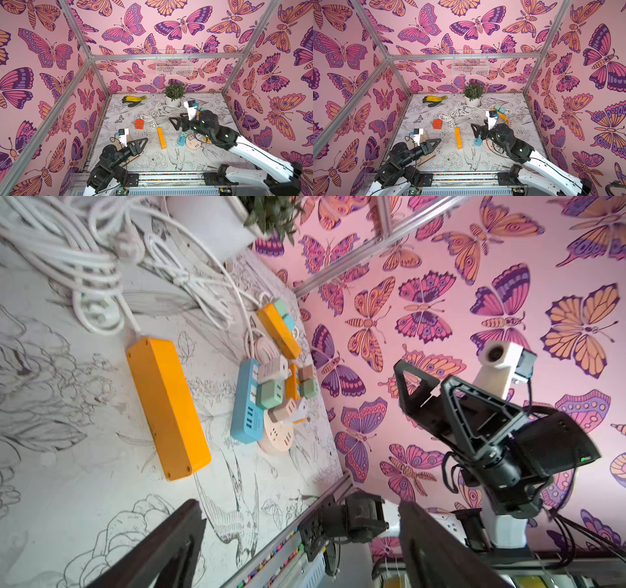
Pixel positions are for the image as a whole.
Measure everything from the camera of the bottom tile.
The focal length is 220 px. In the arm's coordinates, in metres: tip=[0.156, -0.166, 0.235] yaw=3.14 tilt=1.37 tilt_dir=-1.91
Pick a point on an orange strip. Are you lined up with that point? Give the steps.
Orange strip: at (167, 406)
Spot straight below the gripper: (72, 550)
Error right in the image ≈ 0.003 m
Error up in the image ≈ 0.125 m
Image right, in the arm's axes = (cos(yaw), sin(yaw)) = (cos(3.14), sin(3.14)) = (-1.000, 0.002)
Image up, in the arm's axes = (-sin(yaw), cos(yaw)) = (-0.002, -1.000)
Move = error right × image right + error up × image up = 0.003 × (-1.000, 0.002) + 0.125 × (-0.002, -1.000) = (-0.003, -0.125) m
Target = tip + move = (0.156, -0.166) + (-0.003, -0.125) = (0.153, -0.291) m
Distance to move = √((-0.003)² + (-0.125)²) = 0.125 m
Lined up (within 0.02 m)? 0.125 ≥ 0.02, so no
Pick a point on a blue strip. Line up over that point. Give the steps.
Blue strip: at (245, 413)
Spot straight below the gripper: (72, 550)
Error right in the image ≈ 0.126 m
Error up in the image ≈ 0.189 m
Image right, in the arm's axes = (cos(yaw), sin(yaw)) = (cos(3.14), sin(3.14)) = (-1.000, 0.002)
Image up, in the arm's axes = (-sin(yaw), cos(yaw)) = (-0.002, -1.000)
Move = error right × image right + error up × image up = 0.126 × (-1.000, 0.002) + 0.189 × (-0.002, -1.000) = (-0.126, -0.189) m
Target = tip + move = (0.156, -0.166) + (-0.126, -0.189) = (0.030, -0.355) m
Distance to move = √((-0.126)² + (-0.189)²) = 0.227 m
Already lined up (within 0.02 m)? 0.227 ≥ 0.02, so no
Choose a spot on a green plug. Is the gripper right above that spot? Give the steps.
Green plug: at (271, 394)
Spot straight below the gripper: (72, 550)
Error right in the image ≈ 0.146 m
Error up in the image ≈ 0.228 m
Image right, in the arm's axes = (cos(yaw), sin(yaw)) = (cos(3.14), sin(3.14)) = (-1.000, 0.002)
Image up, in the arm's axes = (-sin(yaw), cos(yaw)) = (-0.002, -1.000)
Move = error right × image right + error up × image up = 0.146 × (-1.000, 0.002) + 0.228 × (-0.002, -1.000) = (-0.146, -0.228) m
Target = tip + move = (0.156, -0.166) + (-0.146, -0.228) = (0.010, -0.394) m
Distance to move = √((-0.146)² + (-0.228)²) = 0.271 m
Lined up (within 0.02 m)? 0.271 ≥ 0.02, so no
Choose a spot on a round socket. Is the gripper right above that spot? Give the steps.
Round socket: at (279, 435)
Spot straight below the gripper: (72, 550)
Error right in the image ≈ 0.225 m
Error up in the image ≈ 0.198 m
Image right, in the arm's axes = (cos(yaw), sin(yaw)) = (cos(3.14), sin(3.14)) = (-1.000, 0.002)
Image up, in the arm's axes = (-sin(yaw), cos(yaw)) = (-0.002, -1.000)
Move = error right × image right + error up × image up = 0.225 × (-1.000, 0.002) + 0.198 × (-0.002, -1.000) = (-0.225, -0.198) m
Target = tip + move = (0.156, -0.166) + (-0.225, -0.198) = (-0.069, -0.364) m
Distance to move = √((-0.225)² + (-0.198)²) = 0.300 m
Lined up (within 0.02 m)? 0.300 ≥ 0.02, so no
